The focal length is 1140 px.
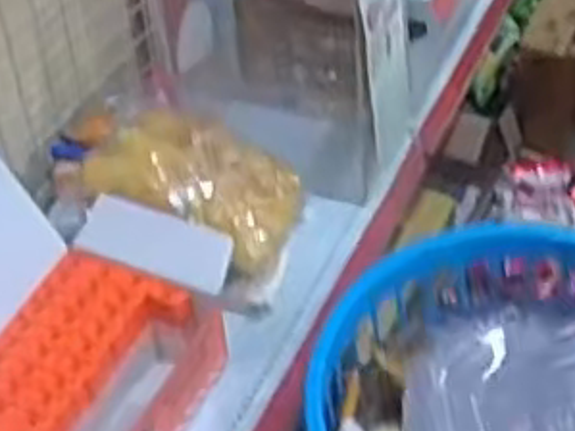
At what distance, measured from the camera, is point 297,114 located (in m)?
1.51

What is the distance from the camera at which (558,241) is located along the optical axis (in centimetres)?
119.3

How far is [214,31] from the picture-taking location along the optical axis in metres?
1.46

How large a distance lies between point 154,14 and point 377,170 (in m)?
0.39

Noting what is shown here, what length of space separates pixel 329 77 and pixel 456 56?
11.31 inches

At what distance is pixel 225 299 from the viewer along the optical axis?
4.109ft

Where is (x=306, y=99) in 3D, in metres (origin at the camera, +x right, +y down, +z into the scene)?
(0.025, -0.153, 1.488)

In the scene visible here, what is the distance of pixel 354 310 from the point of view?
1247 millimetres

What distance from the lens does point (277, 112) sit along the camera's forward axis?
1.51 m

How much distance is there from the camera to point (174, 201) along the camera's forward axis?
49.31 inches

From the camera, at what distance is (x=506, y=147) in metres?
1.79

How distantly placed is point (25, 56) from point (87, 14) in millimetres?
136

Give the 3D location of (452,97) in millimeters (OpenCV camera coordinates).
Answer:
(238, -171, 1638)

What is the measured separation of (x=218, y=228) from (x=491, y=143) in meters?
0.65

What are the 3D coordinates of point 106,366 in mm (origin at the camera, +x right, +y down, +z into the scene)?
(-187, 155, 1180)

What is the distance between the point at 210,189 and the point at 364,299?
211 millimetres

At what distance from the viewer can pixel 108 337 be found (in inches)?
46.99
